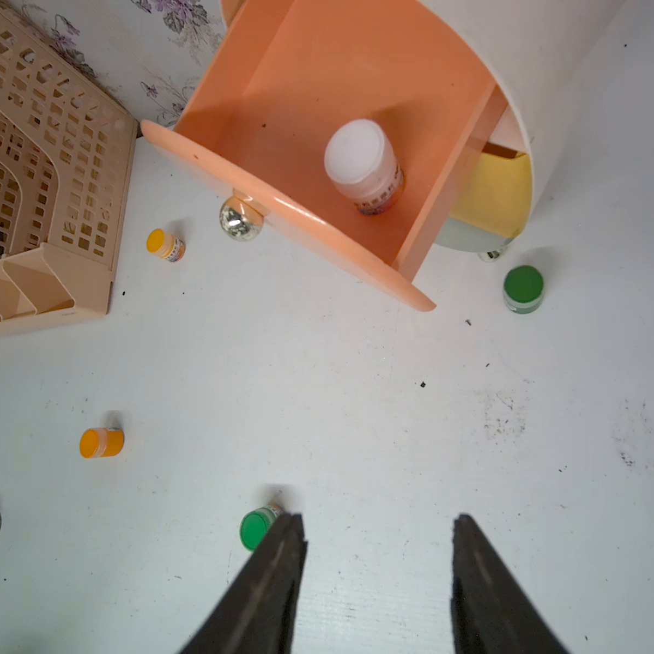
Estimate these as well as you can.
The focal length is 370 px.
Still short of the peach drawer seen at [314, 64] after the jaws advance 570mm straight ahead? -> no
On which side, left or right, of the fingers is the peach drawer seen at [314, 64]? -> left
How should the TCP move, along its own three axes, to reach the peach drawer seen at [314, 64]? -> 38mm left, then 124mm up, then 230mm forward
